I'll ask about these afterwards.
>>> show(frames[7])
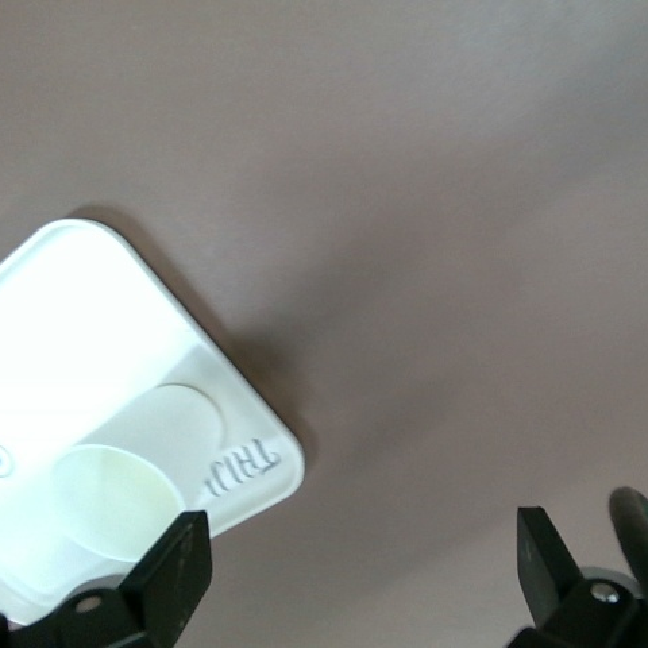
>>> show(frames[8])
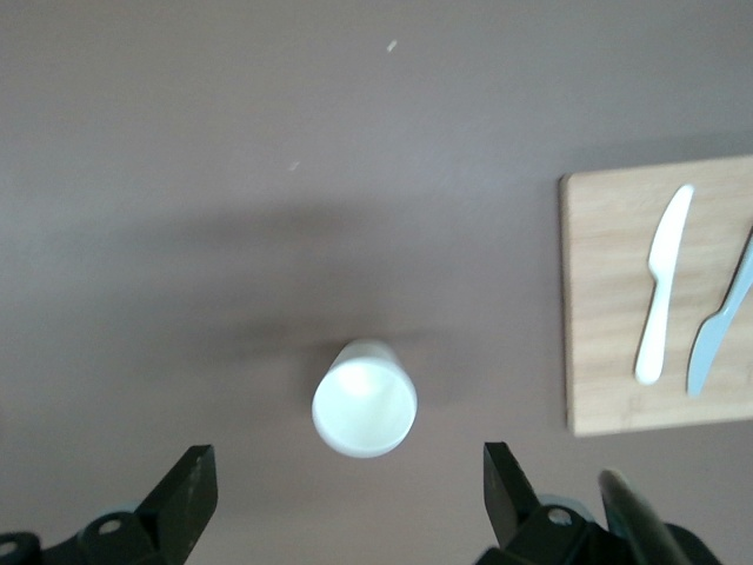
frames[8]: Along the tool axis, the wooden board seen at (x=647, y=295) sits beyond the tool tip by 239 millimeters.
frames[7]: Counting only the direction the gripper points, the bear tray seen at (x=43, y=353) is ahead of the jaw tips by 174 millimeters.
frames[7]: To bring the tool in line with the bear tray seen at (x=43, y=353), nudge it left.
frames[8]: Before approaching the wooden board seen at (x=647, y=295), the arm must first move 251 millimeters to the right and 22 millimeters up.
